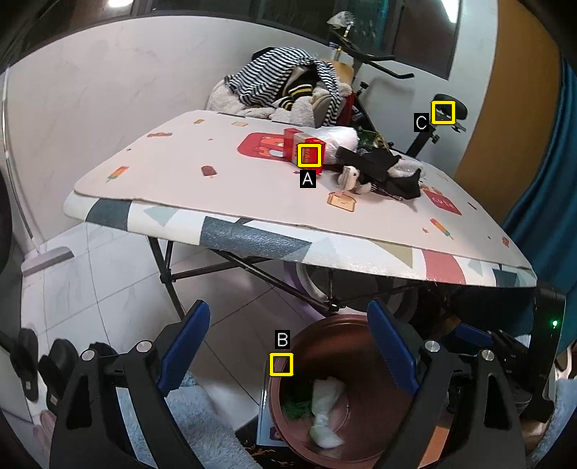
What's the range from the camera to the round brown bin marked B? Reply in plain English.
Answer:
Maybe 27.0 centimetres.
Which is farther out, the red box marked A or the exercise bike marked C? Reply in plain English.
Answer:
The farther one is the exercise bike.
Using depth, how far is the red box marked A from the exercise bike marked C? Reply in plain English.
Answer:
It comes to 101.1 centimetres.
